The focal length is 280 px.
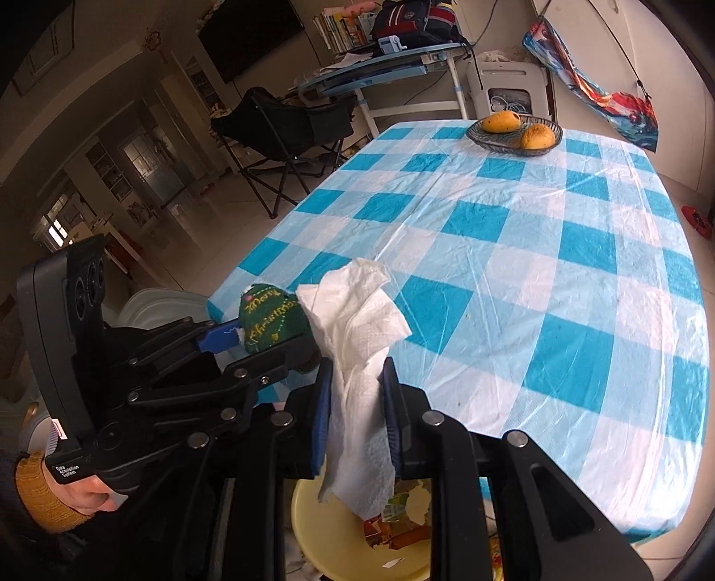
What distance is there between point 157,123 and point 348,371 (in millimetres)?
5479

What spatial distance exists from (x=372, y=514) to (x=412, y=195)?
0.297 m

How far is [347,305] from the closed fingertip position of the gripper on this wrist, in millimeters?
35

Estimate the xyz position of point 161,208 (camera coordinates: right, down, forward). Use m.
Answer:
(-3.389, -1.586, 3.667)

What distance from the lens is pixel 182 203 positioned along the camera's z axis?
3343mm

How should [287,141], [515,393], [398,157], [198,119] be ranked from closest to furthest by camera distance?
[515,393] < [398,157] < [287,141] < [198,119]

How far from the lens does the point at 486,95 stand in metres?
0.853

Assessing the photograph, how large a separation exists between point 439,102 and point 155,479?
1509 mm

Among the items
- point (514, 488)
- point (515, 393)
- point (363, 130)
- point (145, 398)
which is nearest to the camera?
point (514, 488)

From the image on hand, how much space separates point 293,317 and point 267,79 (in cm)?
246.5

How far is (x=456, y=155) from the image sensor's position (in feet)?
1.061

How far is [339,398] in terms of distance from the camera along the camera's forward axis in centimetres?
10.2

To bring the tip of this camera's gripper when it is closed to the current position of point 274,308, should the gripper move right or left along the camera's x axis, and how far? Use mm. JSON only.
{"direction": "left", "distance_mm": 51}

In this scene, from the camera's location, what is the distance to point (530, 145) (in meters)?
0.255

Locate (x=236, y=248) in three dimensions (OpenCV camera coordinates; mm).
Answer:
(-689, -297, 1446)

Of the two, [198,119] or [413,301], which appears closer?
[413,301]

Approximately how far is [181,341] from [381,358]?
0.432 feet

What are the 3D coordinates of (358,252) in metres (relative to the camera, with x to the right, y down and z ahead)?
(0.001, -0.046, 0.262)

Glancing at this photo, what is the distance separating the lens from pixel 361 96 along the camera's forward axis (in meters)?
1.249

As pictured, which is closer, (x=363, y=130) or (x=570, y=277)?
(x=570, y=277)

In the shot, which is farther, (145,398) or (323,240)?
(323,240)

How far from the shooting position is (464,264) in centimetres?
20.6

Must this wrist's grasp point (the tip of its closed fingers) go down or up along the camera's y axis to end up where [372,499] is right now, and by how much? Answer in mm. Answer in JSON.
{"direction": "down", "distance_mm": 48}

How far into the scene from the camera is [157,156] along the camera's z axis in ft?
10.976

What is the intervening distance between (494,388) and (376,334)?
83 mm

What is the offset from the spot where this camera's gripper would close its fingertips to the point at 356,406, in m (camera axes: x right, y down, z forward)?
(-0.002, 0.004, -0.030)

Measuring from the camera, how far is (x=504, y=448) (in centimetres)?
6.1
